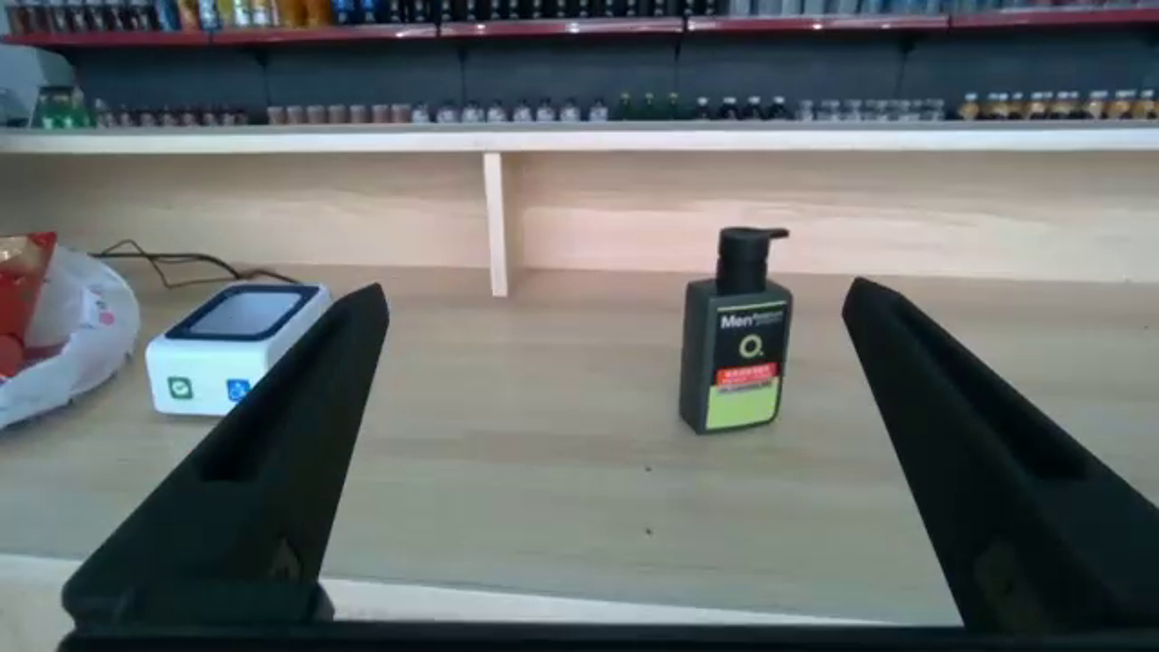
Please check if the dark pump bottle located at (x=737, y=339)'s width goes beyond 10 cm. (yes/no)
no
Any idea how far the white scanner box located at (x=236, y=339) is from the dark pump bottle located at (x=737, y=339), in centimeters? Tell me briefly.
About 32.8 cm, straight-line.
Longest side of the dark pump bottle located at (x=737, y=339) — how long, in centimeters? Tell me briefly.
It's 12.7 cm long.
